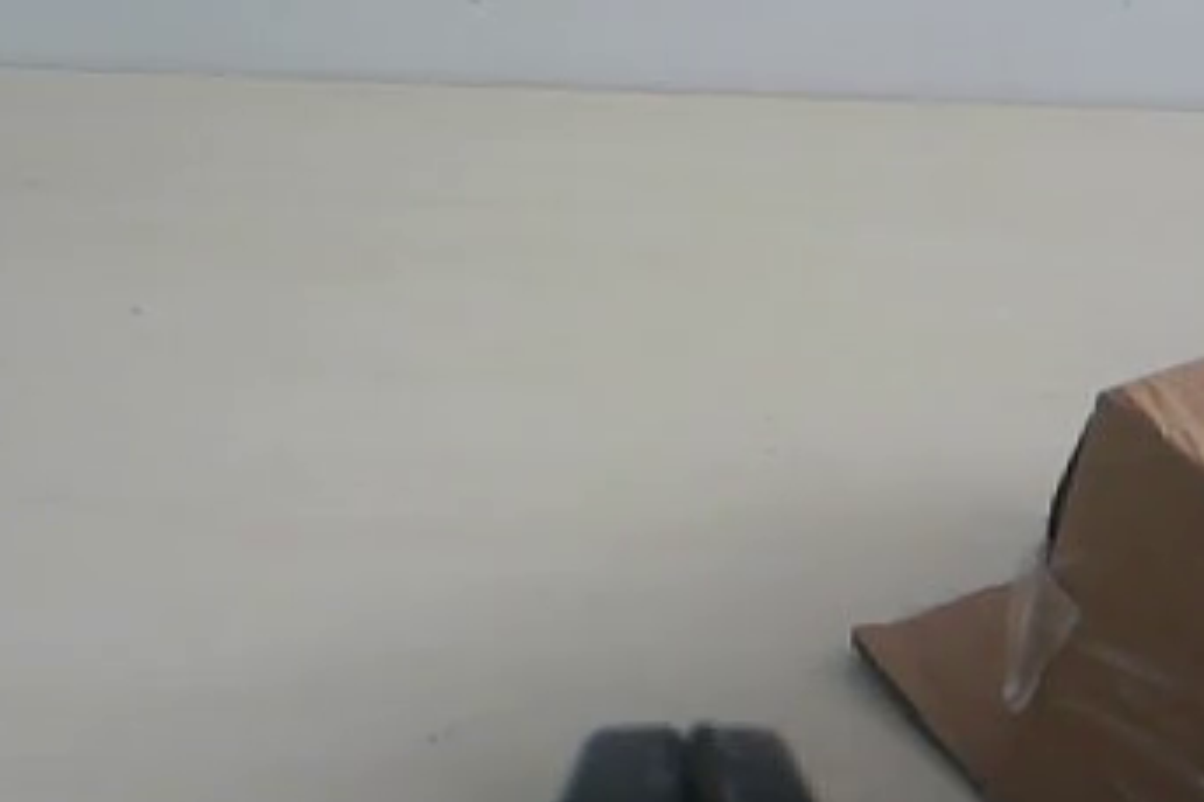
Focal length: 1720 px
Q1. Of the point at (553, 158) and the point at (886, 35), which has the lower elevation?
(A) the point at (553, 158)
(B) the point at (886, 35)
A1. (A) the point at (553, 158)

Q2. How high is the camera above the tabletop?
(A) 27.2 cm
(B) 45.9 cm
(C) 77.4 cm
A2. (A) 27.2 cm

